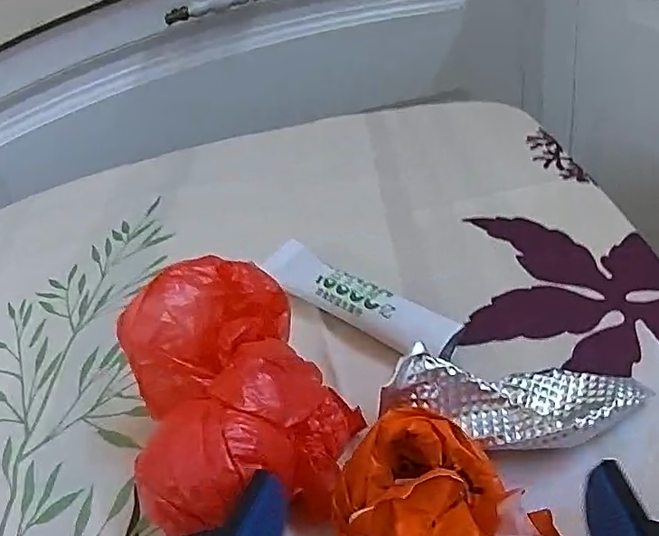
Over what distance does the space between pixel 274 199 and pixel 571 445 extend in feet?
0.68

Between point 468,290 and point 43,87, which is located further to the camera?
point 43,87

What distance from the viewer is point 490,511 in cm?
10.3

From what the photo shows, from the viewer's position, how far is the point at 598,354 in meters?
0.17

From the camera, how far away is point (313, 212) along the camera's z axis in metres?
0.28

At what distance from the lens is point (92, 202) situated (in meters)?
0.36

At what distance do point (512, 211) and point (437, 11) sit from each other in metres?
0.48

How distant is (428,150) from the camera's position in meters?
0.32

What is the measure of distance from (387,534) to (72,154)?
0.60m

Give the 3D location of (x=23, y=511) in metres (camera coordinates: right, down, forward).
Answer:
(-0.115, 0.081, 0.164)

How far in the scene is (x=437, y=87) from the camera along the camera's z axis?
2.255 feet

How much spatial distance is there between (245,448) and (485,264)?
0.14 metres

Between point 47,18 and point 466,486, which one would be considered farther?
point 47,18

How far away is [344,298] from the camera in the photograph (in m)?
0.20

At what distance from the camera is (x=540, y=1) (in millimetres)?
652

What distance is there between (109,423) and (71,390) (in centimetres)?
3.2

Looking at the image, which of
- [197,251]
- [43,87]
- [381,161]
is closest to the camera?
[197,251]

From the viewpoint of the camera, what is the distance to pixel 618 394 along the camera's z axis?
0.474 ft

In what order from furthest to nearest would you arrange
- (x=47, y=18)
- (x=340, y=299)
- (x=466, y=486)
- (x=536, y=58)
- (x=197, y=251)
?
(x=536, y=58) > (x=47, y=18) > (x=197, y=251) > (x=340, y=299) > (x=466, y=486)

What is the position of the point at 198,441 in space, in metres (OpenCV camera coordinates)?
(-0.032, 0.039, 0.123)

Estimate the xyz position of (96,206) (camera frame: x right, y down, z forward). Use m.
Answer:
(-0.159, -0.044, 0.351)

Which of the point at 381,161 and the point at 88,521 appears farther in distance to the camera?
the point at 381,161

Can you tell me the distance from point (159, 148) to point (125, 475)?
1.656 ft
